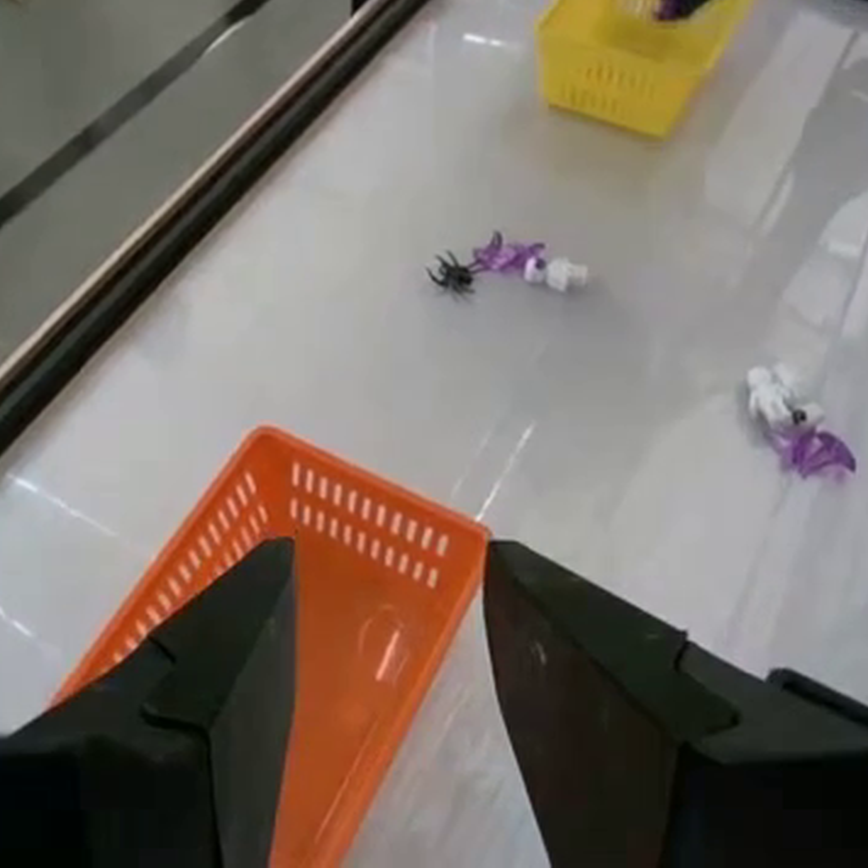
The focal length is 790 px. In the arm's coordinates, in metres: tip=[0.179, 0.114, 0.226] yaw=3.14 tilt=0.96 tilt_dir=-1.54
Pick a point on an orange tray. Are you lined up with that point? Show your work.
Orange tray: pixel (340, 588)
Where the gripper would land if lowered straight down: (382, 836)
Gap right in the picture ≈ -0.014 m
Gap up in the picture ≈ 0.097 m
Picture right, in the arm's axes = (cos(yaw), sin(yaw)) = (cos(3.14), sin(3.14)) = (-1.000, 0.002)
Picture up, in the arm's axes = (-sin(yaw), cos(yaw)) = (-0.002, -1.000)
Move = gap right * picture right + gap up * picture up = -0.014 * (-1.000, 0.002) + 0.097 * (-0.002, -1.000) = (0.014, -0.097) m
New position = tip + move = (0.179, 0.114) + (0.014, -0.097) = (0.193, 0.017) m
Length of the move = sqrt(0.014^2 + (-0.097)^2) = 0.098 m
Lined up (within 0.02 m)? 0.098 >= 0.02, so no
